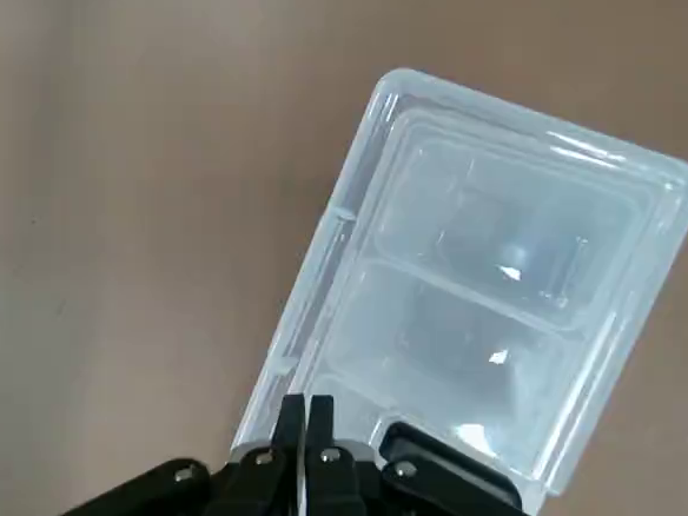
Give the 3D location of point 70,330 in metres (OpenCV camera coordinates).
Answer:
(-0.254, 0.067, 0.415)

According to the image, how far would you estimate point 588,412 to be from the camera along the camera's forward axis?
8.97 inches

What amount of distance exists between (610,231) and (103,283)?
0.391 metres

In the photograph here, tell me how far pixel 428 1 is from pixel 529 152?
0.132 meters

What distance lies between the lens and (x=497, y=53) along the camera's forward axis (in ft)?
0.910

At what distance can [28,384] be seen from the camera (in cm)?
43.3

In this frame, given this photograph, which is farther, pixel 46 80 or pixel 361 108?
pixel 46 80

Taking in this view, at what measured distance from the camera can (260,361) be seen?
329 millimetres

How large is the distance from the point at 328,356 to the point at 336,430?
44mm

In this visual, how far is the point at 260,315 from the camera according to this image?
332 mm

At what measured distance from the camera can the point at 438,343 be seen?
0.257 metres

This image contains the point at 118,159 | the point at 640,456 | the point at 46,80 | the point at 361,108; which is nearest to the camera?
the point at 640,456

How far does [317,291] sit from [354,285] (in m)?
0.022

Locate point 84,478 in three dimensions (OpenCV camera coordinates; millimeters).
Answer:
(-227, 193, 392)

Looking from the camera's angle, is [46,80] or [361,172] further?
[46,80]

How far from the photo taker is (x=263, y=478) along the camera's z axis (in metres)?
0.101

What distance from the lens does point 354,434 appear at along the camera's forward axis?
0.269 meters

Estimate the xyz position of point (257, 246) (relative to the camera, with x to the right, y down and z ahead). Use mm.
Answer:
(-64, -8, 337)

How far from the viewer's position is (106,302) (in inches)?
15.67

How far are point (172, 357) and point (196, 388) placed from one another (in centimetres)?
3.3

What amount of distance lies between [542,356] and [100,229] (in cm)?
37.5

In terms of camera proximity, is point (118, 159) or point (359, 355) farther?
point (118, 159)

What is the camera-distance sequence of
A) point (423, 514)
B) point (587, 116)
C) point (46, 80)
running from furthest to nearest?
point (46, 80)
point (587, 116)
point (423, 514)
